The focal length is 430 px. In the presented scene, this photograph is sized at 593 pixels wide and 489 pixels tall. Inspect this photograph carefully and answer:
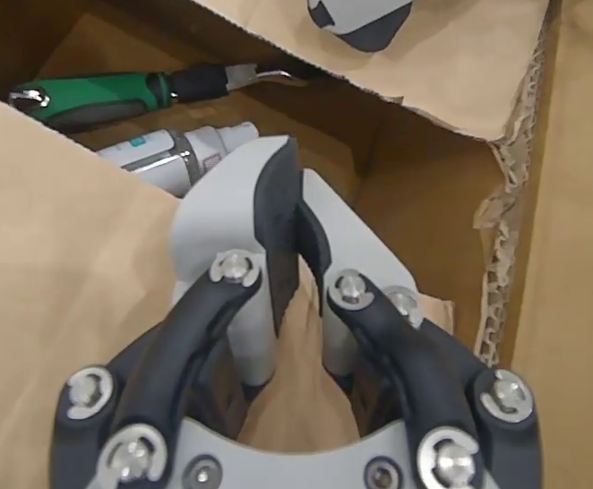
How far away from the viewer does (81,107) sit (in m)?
0.230

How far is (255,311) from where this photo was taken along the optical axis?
0.092 meters

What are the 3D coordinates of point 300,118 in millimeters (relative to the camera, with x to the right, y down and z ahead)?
(3, -88, 292)

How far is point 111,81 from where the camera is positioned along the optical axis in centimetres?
23.9

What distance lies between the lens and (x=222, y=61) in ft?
0.896

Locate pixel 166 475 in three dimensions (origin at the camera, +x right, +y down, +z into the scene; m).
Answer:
(-0.018, 0.032, 0.064)

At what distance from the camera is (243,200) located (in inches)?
3.85

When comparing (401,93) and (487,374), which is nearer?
(487,374)

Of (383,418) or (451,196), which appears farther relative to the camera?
(451,196)

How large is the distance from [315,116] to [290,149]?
185mm

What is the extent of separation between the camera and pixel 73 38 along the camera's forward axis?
0.256m

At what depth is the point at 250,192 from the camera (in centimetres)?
9.9

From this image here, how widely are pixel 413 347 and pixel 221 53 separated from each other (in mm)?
248

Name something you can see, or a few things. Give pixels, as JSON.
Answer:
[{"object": "white tube", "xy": [184, 145]}]

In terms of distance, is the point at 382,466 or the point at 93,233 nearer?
the point at 382,466

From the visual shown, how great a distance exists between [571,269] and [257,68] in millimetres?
213

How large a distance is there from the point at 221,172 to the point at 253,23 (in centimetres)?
7.8

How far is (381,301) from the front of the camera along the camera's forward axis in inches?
3.40
